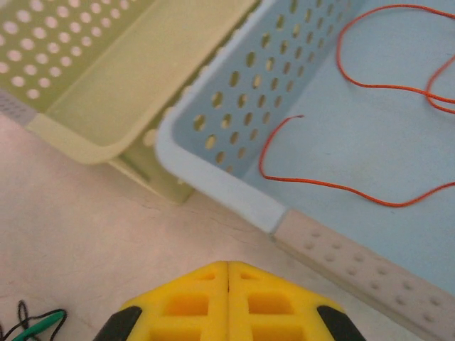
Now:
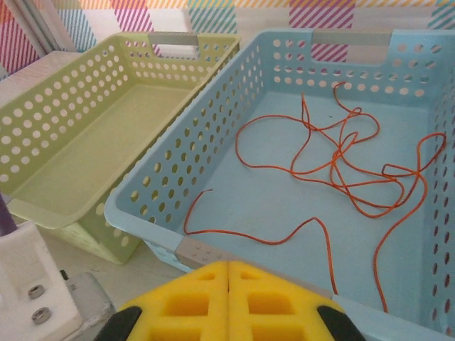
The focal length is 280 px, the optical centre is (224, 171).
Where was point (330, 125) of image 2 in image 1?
out of view
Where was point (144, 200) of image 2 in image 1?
[212, 128]
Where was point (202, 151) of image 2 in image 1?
[293, 57]
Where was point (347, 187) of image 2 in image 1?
out of view
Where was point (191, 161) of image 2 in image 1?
[277, 72]
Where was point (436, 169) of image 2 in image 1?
out of view
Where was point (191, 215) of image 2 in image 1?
[269, 149]
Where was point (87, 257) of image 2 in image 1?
[137, 188]
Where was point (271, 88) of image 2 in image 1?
out of view
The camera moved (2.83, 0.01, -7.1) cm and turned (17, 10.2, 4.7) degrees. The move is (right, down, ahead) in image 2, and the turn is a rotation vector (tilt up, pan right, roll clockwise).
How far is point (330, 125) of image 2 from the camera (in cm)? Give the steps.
In image 1: out of view, so can't triangulate
Depth: about 31.8 cm
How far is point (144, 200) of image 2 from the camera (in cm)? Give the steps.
In image 1: (212, 128)
Lens distortion: small
Corrected for the turn = (212, 128) rotated by (-17, -10.2, -4.7) degrees = (161, 215)
Parallax in x = 161 - 144 = 17 px
Pixels from centre = 161 - 224 = -63 px
Depth = (focal length * move right - pixels from centre * move ahead) / parallax = (280 * 2.83 - (-63) * (-7.1)) / 17 = (792.4 - 447.3) / 17 = 345.1 / 17 = 20.3 cm
